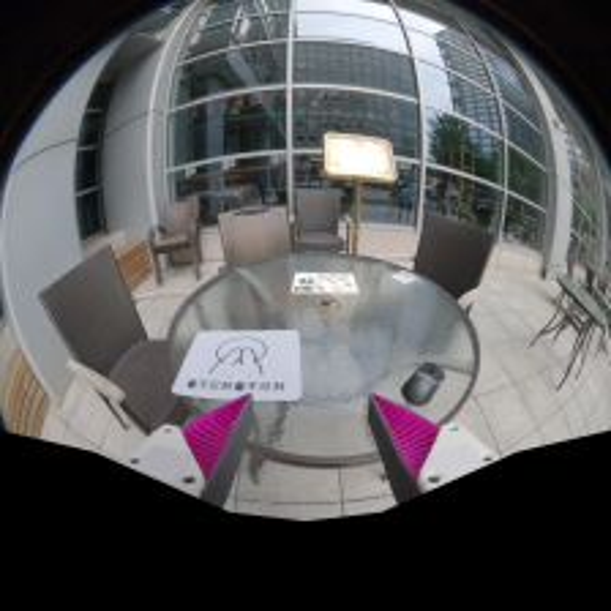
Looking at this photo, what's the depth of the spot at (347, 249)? Approx. 2498 millimetres.
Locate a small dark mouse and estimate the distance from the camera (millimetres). (424, 385), 389 millimetres
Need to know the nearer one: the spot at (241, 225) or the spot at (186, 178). The spot at (241, 225).
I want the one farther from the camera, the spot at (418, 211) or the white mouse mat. The spot at (418, 211).
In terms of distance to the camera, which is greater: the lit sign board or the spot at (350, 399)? The lit sign board.
